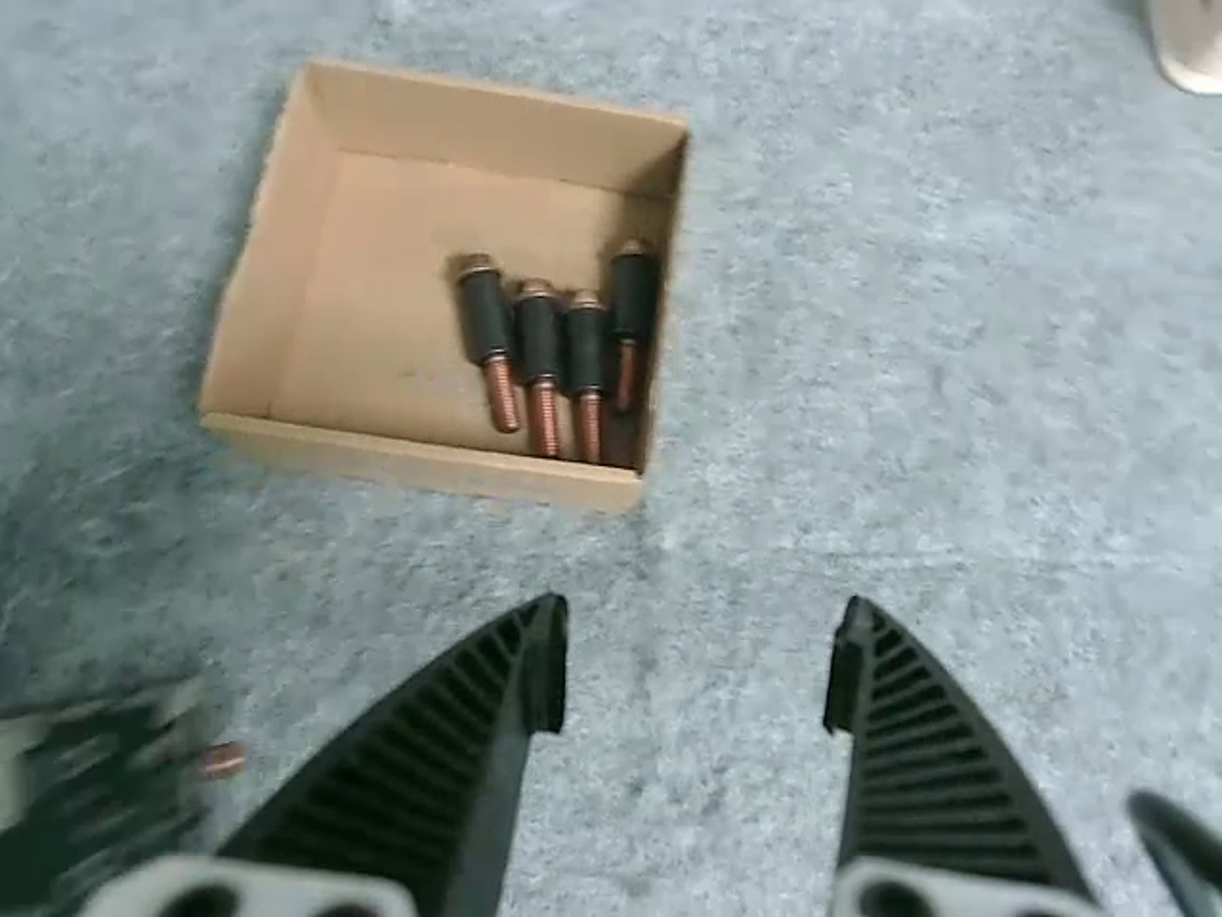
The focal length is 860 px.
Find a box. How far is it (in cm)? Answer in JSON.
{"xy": [304, 230], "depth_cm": 35.7}
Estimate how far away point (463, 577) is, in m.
0.332
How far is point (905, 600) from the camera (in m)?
0.342
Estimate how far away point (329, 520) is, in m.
0.335
